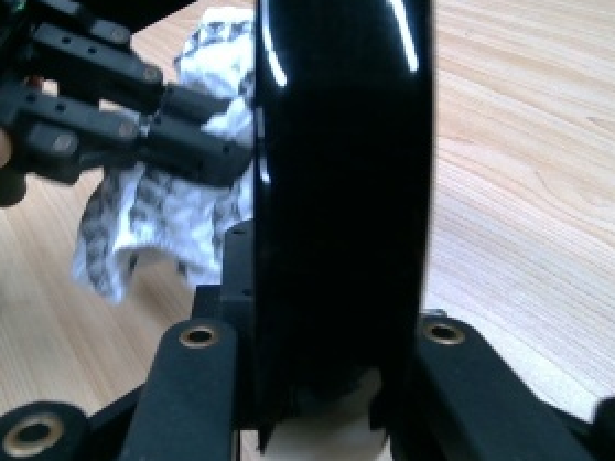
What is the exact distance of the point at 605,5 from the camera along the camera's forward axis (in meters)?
0.407

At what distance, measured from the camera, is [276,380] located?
0.063m

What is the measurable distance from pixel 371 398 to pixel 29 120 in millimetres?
145

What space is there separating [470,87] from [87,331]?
1.017 ft

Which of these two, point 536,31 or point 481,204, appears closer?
point 481,204

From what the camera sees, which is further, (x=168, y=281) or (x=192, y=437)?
(x=168, y=281)

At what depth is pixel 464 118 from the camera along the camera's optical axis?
1.117 feet

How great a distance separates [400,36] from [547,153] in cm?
29.3

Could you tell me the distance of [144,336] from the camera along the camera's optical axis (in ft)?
0.845

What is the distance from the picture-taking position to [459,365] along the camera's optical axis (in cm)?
7.1

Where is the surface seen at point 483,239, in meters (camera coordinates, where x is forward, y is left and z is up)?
(0.273, -0.095, -0.005)

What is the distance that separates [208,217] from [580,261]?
0.191 metres

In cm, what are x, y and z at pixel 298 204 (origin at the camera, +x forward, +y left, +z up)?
(5.2, 0.1, 0.3)

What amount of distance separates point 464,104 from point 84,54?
26.4cm

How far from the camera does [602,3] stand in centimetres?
40.9

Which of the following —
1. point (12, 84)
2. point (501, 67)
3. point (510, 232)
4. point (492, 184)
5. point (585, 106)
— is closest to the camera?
point (12, 84)

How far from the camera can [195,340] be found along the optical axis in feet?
0.243

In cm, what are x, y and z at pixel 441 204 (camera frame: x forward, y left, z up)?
(29.3, -7.8, 1.6)

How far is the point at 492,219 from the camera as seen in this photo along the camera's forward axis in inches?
11.06

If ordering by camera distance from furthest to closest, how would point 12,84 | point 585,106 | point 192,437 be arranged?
point 585,106
point 12,84
point 192,437

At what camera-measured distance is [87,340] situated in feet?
0.852

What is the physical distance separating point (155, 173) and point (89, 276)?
0.064 meters

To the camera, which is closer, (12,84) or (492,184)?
(12,84)
